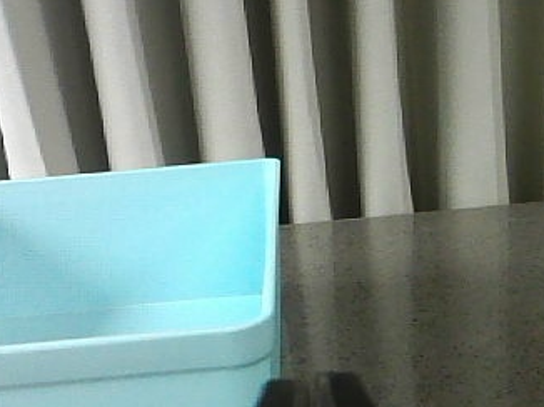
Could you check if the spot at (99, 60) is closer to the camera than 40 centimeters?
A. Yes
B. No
B. No
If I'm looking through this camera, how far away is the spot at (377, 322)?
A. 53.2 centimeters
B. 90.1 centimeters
A. 53.2 centimeters
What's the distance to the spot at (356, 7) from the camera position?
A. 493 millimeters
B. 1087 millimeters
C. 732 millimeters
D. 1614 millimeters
C. 732 millimeters
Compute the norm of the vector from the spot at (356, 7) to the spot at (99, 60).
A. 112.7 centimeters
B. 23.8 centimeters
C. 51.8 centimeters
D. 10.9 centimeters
B. 23.8 centimeters
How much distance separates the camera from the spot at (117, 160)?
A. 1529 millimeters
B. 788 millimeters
B. 788 millimeters
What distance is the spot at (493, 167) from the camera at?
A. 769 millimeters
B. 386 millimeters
A. 769 millimeters
